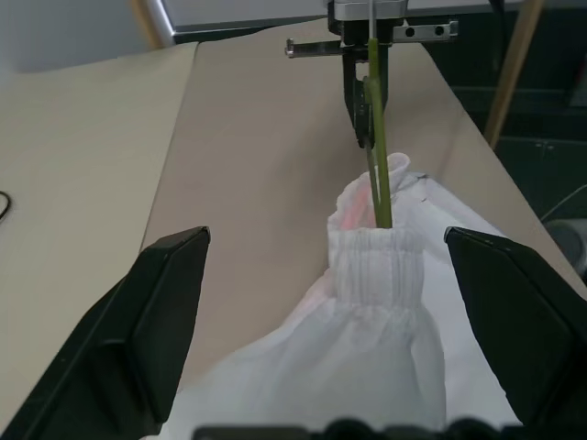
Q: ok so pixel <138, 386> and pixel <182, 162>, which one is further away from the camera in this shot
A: Pixel <182, 162>.
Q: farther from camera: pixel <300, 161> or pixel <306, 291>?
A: Pixel <300, 161>.
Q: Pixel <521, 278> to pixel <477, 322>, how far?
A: Approximately 2.1 cm.
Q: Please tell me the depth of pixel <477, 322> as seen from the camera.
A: Approximately 8.9 cm.
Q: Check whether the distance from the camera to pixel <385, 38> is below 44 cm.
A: Yes.
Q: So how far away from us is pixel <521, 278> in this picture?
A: Approximately 7.2 cm.
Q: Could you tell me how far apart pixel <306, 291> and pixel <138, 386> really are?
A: Approximately 22.5 cm.
